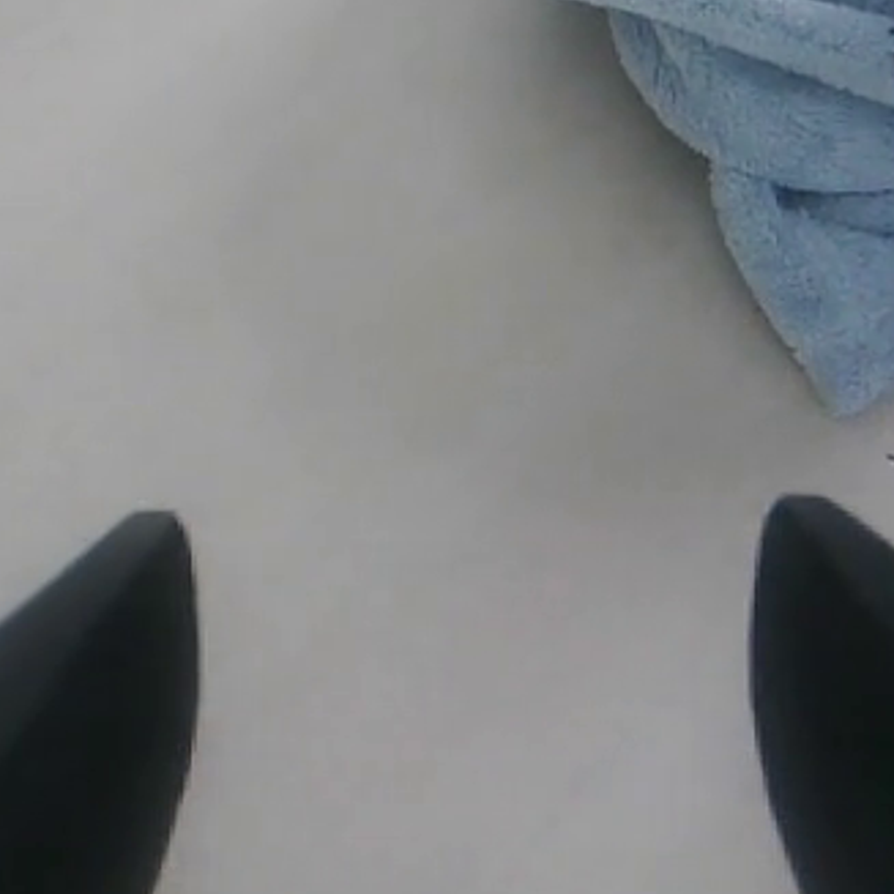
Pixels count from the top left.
left or right from the jaws to the towel @ 843,222 - Right
gripper approach offset of the towel @ 843,222 - 9.3 inches
